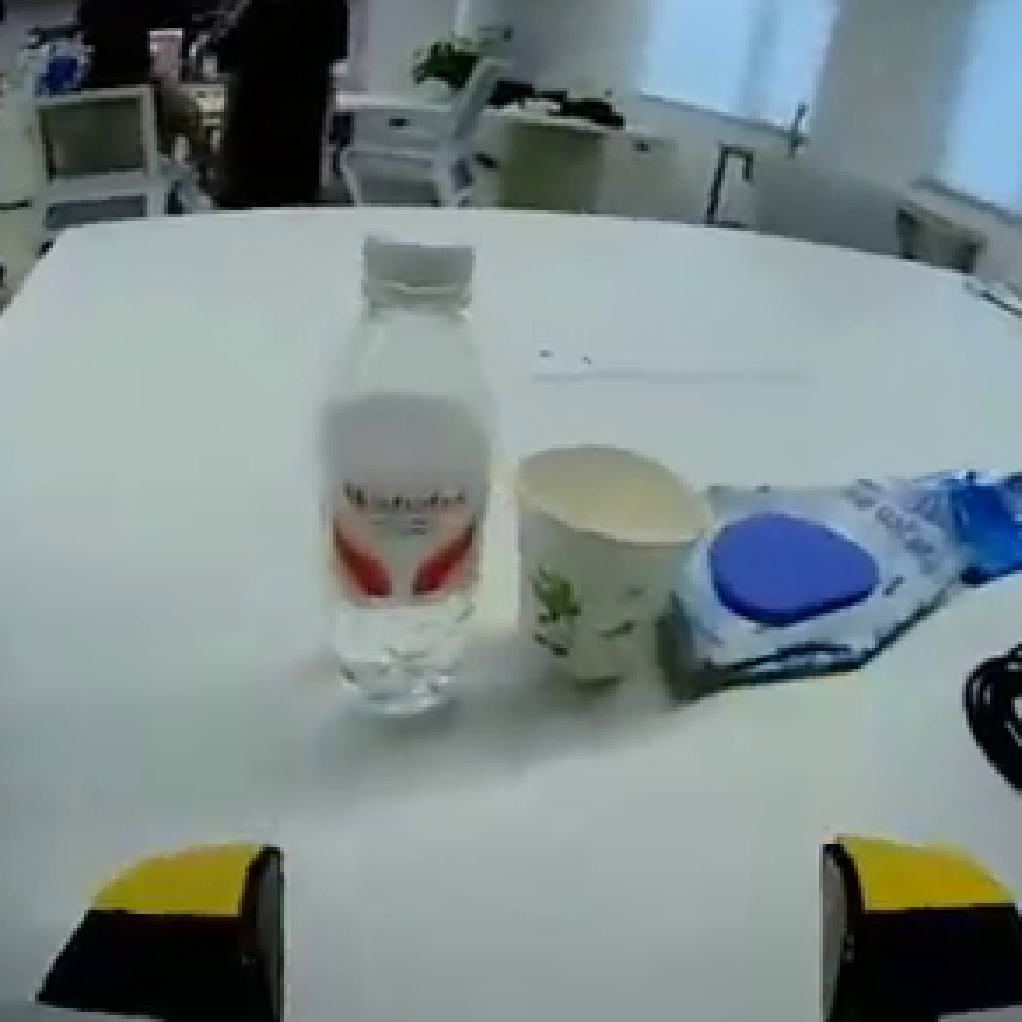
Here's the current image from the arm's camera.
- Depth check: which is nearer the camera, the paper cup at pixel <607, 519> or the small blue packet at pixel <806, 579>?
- The paper cup.
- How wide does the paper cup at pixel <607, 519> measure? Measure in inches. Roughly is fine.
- About 2 inches.
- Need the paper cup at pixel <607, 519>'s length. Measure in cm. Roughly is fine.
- About 9 centimeters.
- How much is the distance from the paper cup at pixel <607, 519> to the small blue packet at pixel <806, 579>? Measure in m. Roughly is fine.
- About 0.15 meters.
